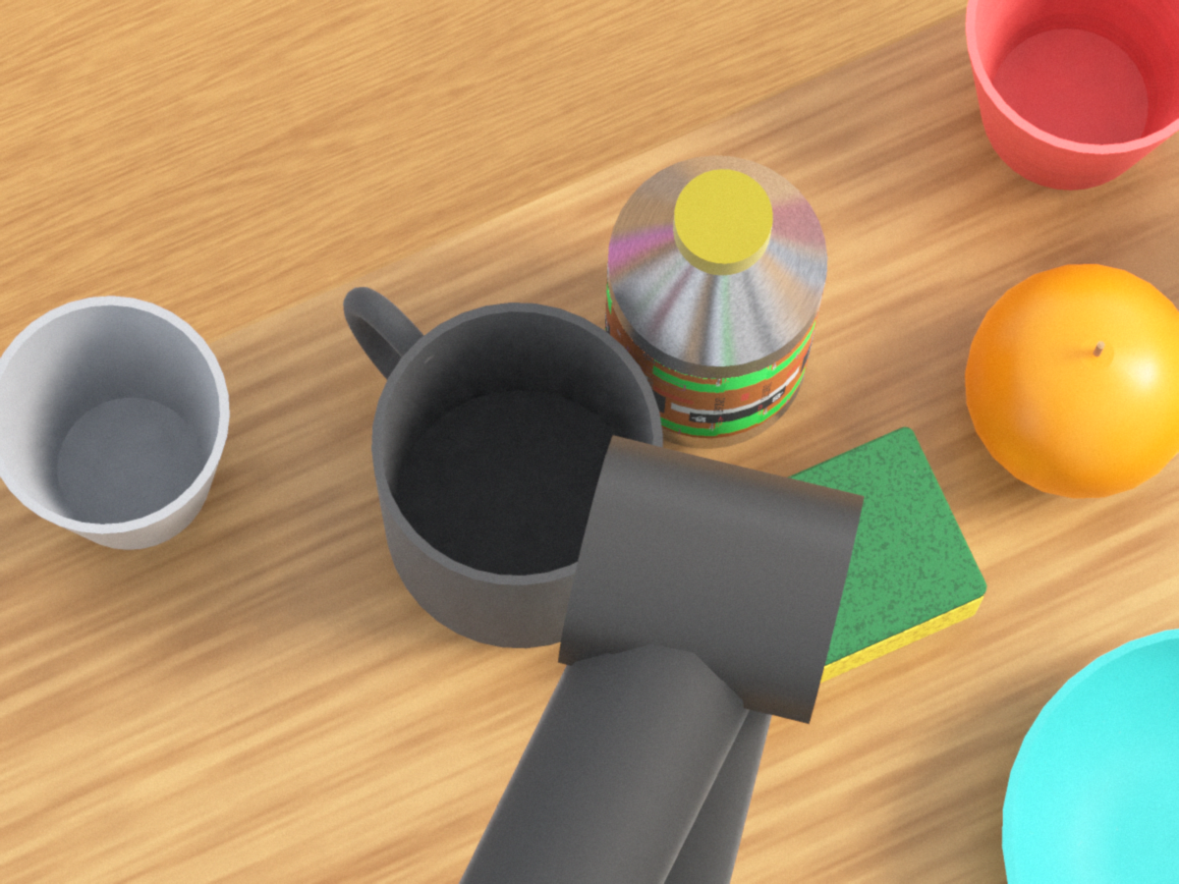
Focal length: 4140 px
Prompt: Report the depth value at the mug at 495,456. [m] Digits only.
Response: 1.40

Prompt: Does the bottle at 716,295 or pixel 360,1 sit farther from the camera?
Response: pixel 360,1

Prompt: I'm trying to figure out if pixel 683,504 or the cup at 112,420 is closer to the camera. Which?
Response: pixel 683,504

